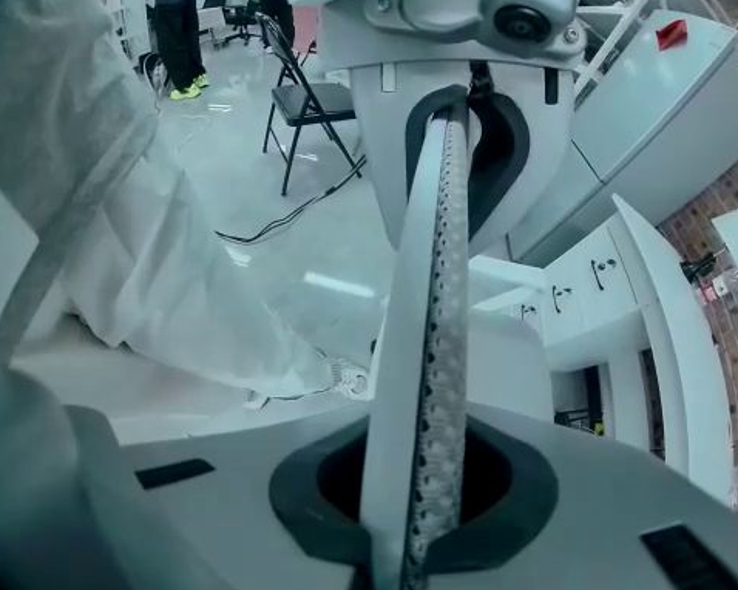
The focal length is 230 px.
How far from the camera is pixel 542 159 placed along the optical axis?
0.254 feet

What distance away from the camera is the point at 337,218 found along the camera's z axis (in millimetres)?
1098

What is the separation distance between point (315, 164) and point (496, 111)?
138.3 centimetres

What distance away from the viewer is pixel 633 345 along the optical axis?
506 millimetres

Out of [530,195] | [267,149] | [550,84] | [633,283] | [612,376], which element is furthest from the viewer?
[267,149]

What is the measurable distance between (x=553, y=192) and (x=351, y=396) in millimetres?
1295

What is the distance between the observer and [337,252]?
1020 millimetres

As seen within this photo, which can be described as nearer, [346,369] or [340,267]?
[346,369]

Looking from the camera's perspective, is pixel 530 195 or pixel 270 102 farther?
pixel 270 102

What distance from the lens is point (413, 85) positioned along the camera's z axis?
0.240 feet

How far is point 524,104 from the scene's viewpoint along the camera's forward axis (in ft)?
0.210

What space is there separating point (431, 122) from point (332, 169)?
1.332m

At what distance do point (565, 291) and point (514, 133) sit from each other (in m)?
0.825

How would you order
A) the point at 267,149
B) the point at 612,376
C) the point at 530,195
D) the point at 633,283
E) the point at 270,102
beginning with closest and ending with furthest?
the point at 530,195, the point at 633,283, the point at 612,376, the point at 267,149, the point at 270,102

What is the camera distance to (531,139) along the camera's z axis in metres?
0.073

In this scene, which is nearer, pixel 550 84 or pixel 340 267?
pixel 550 84

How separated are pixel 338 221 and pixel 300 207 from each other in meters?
0.204

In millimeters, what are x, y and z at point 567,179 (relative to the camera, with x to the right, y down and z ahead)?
(906, -545, 761)

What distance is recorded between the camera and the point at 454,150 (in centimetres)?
8.2

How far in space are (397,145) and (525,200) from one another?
0.070 meters

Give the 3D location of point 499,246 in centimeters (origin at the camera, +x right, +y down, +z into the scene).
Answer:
(76.1, -28.7, 120.6)

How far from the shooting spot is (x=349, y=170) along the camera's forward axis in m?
1.251

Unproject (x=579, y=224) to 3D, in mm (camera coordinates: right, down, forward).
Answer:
(969, -328, 777)
